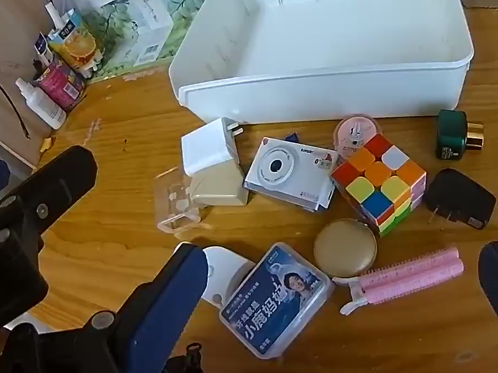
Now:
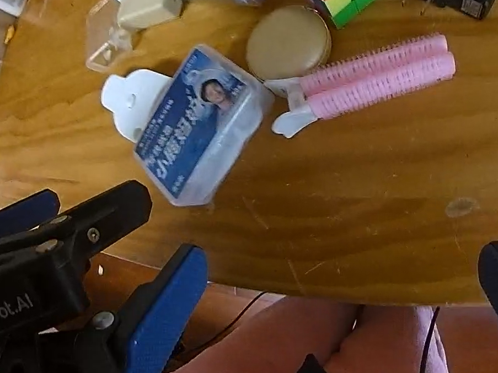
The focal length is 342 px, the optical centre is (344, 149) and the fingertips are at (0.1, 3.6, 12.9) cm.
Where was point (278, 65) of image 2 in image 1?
[341, 266]
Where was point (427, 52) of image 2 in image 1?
[445, 260]
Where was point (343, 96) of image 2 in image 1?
[389, 291]
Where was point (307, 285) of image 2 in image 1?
out of view
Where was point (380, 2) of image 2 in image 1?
[411, 218]
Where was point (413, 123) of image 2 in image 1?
[433, 305]
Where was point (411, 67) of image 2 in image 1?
[434, 271]
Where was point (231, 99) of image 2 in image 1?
[310, 290]
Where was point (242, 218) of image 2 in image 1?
[308, 368]
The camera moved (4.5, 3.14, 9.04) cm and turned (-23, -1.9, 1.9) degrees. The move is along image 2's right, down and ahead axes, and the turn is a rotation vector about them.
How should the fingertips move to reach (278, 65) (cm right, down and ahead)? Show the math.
Match in image 1: (341, 266)
Lens distortion: small
Without the rotation = (341, 266) rotated by (23, 1.9, -1.9) degrees = (354, 124)
Disparity in x = 354 - 278 = 76 px
Pixels from centre = 354 - 344 = 10 px
Depth = (focal length * move right - pixels from centre * move ahead) / disparity = (342 * 4.5 - 10 * 9.04) / 76 = (1539 - 90.4) / 76 = 1448.6 / 76 = 19.1 cm
Right of the camera ~ -3.8 cm
Down from the camera ~ -4.8 cm
From the fingertips = (right, down, depth) - fingertips = (-3.8, -4.8, 19.1) - (0.1, 3.6, 12.9) = (-3.9, -8.4, 6.2) cm
Is that point where the fingertips would close? no
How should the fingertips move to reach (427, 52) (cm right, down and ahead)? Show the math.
Match in image 1: (445, 260)
Lens distortion: too large to triangulate
Depth by eye ~ 16.5 cm
Right of the camera ~ 4.2 cm
Down from the camera ~ -4.9 cm
From the fingertips = (right, down, depth) - fingertips = (4.2, -4.9, 16.5) - (0.1, 3.6, 12.9) = (4.1, -8.5, 3.6) cm
Is that point where the fingertips would close? no
